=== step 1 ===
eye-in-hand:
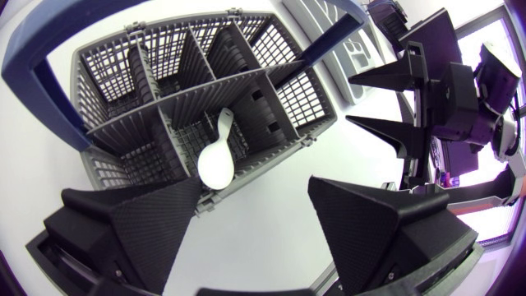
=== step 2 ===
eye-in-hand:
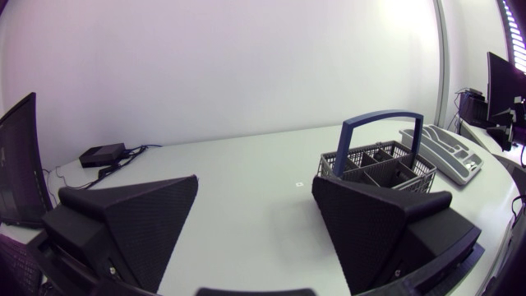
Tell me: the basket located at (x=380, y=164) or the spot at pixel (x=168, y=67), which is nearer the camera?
the basket located at (x=380, y=164)
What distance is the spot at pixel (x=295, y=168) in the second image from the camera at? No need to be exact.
53cm
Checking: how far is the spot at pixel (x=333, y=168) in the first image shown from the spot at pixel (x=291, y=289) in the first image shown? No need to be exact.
24cm
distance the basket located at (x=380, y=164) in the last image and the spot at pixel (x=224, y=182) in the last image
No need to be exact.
38cm
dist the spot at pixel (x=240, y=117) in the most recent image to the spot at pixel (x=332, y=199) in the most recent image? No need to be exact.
71cm
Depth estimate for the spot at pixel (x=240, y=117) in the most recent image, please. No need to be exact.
78cm
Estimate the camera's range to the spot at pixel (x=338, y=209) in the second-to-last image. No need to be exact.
7cm
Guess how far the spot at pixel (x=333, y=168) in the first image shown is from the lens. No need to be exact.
34cm
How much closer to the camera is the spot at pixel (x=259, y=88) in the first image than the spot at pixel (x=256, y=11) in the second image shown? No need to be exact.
44cm
